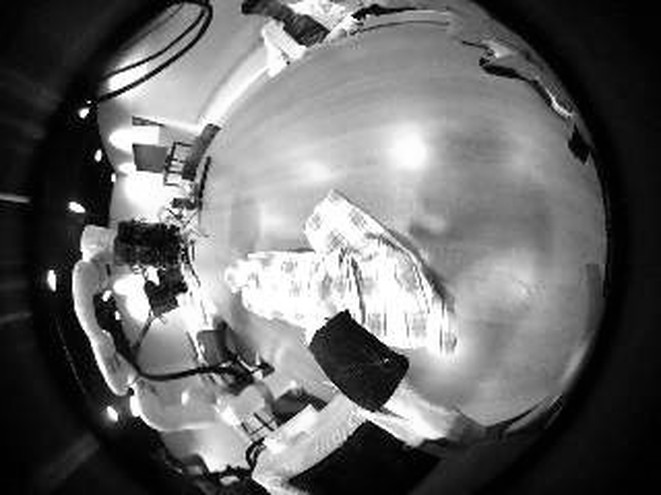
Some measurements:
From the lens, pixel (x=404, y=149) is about 218 mm away.
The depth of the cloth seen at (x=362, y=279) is 225 mm.
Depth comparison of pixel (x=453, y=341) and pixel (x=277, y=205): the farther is pixel (x=277, y=205).
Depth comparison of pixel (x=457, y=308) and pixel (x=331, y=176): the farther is pixel (x=331, y=176).
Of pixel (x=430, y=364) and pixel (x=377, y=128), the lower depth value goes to pixel (x=430, y=364).
